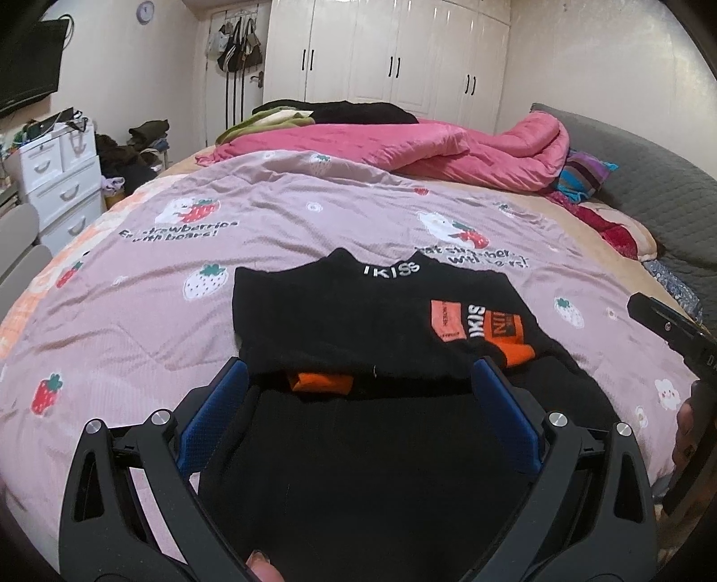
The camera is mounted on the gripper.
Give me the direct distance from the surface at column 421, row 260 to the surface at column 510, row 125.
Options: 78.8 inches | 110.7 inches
110.7 inches
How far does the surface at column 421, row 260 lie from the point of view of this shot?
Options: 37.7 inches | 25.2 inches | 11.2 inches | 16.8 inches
16.8 inches
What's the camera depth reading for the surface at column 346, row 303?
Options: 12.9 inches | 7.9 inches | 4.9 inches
12.9 inches
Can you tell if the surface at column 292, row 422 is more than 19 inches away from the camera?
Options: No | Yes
No
